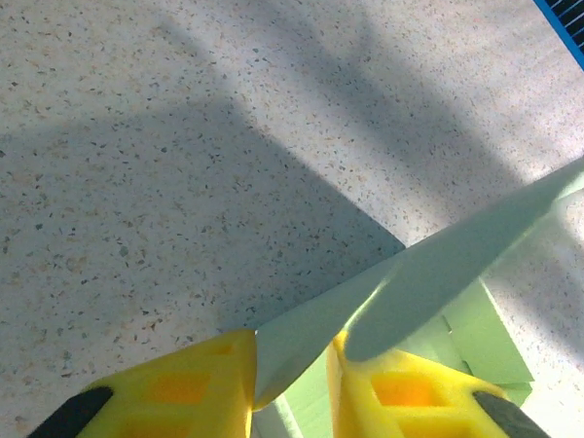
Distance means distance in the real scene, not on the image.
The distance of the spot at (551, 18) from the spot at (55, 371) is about 74.4 centimeters.
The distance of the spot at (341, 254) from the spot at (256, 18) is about 18.8 centimeters.
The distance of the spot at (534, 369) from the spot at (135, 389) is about 31.8 centimeters.
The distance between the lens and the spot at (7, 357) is 15.4 centimeters.
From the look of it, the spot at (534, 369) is 28.7 centimeters from the camera.
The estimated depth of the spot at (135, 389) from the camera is 6.3 centimeters.
